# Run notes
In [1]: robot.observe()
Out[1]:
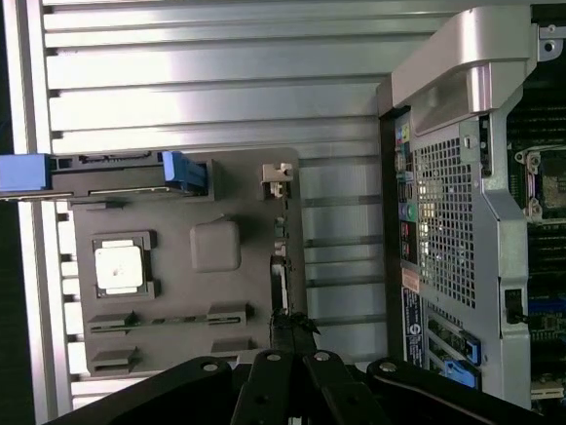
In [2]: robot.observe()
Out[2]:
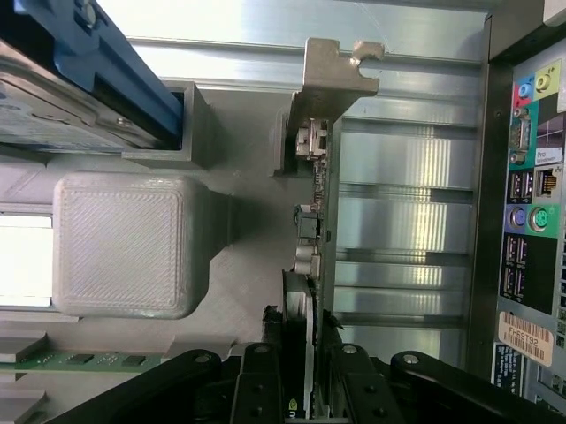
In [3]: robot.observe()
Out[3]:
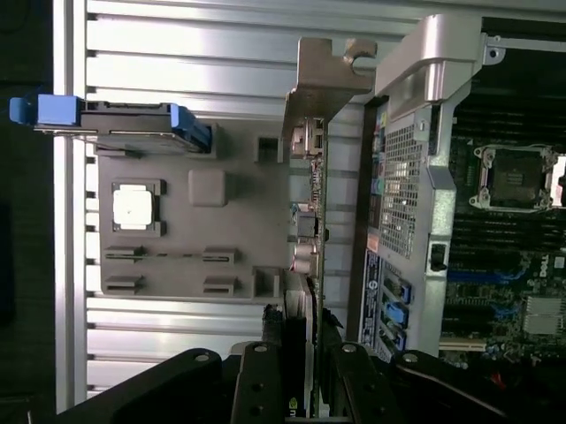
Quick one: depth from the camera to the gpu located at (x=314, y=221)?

13.9 centimeters

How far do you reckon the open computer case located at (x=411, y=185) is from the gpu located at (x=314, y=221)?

17.4 centimeters

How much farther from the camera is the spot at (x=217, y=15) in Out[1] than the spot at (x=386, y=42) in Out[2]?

15.9 centimeters

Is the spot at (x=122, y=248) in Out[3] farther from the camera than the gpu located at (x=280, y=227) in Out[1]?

yes

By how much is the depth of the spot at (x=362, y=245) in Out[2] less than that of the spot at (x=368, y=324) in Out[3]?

19.5 centimeters

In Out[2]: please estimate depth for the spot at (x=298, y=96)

9.5 centimeters

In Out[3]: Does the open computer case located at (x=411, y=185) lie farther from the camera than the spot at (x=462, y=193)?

no

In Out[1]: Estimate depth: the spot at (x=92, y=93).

36.7 centimeters

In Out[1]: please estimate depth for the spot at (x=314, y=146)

37.8 centimeters

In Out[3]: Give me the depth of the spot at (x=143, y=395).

8.0 centimeters

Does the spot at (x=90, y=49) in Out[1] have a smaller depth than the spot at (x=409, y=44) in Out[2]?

no

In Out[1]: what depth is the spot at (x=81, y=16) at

36.3 centimeters

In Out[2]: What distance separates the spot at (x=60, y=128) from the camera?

12.9 centimeters

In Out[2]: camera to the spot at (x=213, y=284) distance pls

20.6 centimeters

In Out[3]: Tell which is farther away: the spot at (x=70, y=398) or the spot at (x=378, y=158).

the spot at (x=70, y=398)

